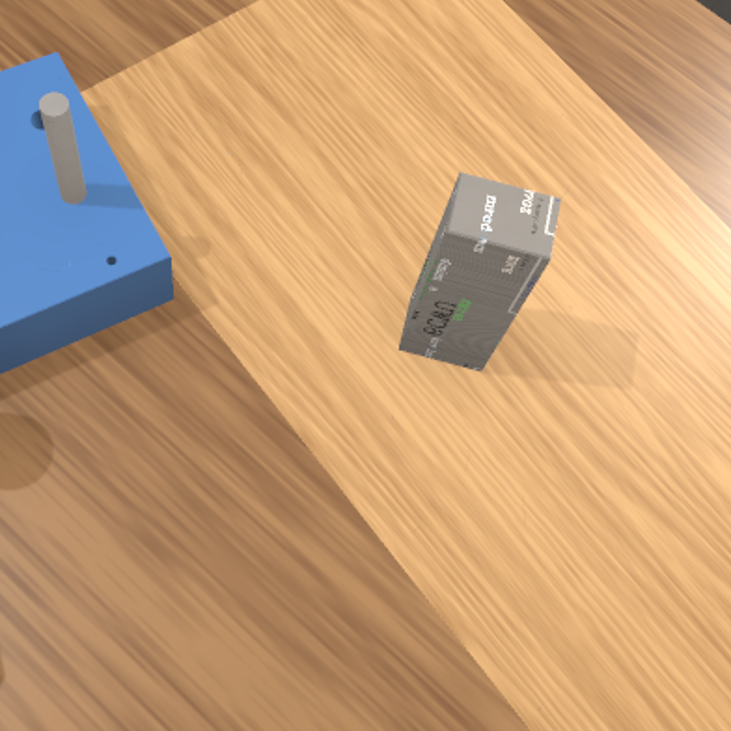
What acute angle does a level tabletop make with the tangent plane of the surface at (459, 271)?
90 degrees.
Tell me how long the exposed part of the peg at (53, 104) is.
6.4 cm.
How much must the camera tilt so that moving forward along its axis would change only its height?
25 degrees.
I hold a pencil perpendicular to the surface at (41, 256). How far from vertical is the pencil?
0 degrees.
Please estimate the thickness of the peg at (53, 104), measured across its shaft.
1.1 cm.
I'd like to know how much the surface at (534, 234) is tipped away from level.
0 degrees.
